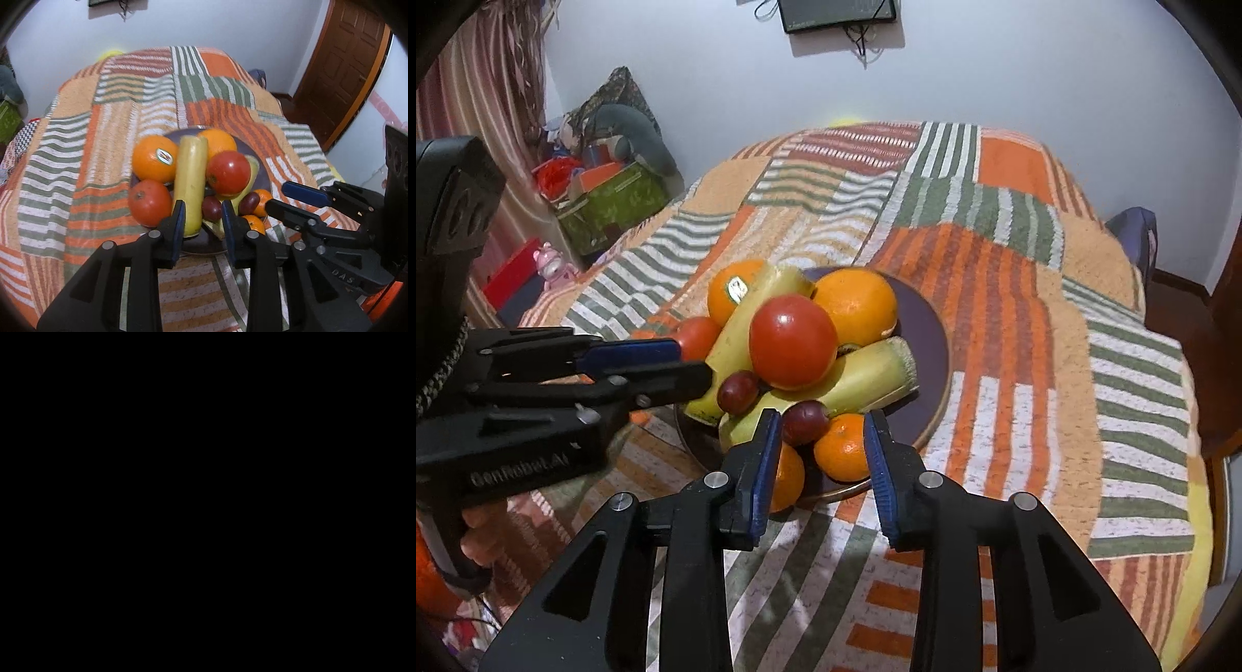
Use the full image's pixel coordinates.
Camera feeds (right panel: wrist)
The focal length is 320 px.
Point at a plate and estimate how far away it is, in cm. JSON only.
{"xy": [927, 331], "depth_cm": 20.3}
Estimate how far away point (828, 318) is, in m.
0.157
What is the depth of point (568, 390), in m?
0.082
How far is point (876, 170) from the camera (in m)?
0.406
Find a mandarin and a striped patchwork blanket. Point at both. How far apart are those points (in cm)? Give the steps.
Mandarin: pixel (842, 447), depth ~ 14.3 cm
Striped patchwork blanket: pixel (1010, 289), depth ~ 25.4 cm
Gap in the image plane ~ 19.2 cm
Depth gap = 25.4 - 14.3 = 11.1 cm
Straight-line distance = sqrt(gap in the image plane**2 + depth gap**2) = sqrt(19.2**2 + 11.1**2) = 22.2 cm
